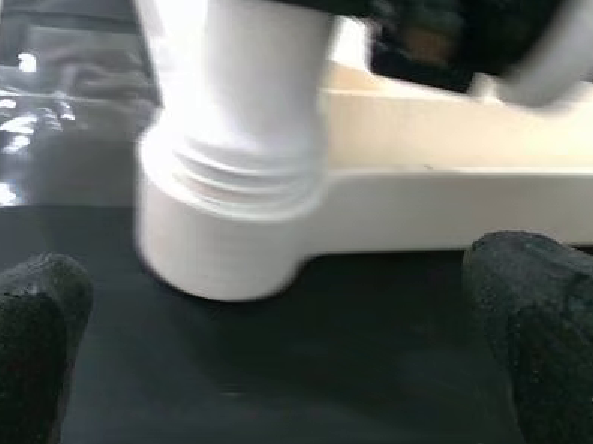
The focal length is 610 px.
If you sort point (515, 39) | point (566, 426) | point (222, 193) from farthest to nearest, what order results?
point (222, 193)
point (515, 39)
point (566, 426)

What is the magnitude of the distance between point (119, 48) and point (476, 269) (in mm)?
245

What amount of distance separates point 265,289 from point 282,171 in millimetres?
40

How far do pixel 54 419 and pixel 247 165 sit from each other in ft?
0.29

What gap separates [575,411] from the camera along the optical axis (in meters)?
0.07

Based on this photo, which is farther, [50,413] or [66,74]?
[66,74]

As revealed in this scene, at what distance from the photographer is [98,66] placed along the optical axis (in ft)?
0.90

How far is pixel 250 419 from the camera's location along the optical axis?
15.3 cm

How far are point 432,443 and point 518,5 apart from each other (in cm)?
10.9

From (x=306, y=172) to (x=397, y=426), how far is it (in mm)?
71

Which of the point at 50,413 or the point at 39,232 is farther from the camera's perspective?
the point at 39,232

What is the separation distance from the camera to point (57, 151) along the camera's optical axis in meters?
0.22

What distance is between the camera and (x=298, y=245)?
183mm

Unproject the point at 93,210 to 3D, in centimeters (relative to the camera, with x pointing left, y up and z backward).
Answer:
(6.7, 0.4, -19.5)

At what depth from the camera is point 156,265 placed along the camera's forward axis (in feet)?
0.58

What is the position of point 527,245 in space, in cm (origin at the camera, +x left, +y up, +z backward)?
(-3.3, -0.4, -9.1)

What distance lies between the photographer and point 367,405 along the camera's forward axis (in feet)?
0.54

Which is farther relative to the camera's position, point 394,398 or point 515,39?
point 394,398

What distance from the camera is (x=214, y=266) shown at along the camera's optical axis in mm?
169

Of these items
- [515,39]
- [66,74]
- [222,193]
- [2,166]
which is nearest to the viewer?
[515,39]

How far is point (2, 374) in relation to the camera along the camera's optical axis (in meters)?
0.07

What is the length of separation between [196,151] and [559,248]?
0.10 metres

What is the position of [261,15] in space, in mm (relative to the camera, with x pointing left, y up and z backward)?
(7, 43, -125)
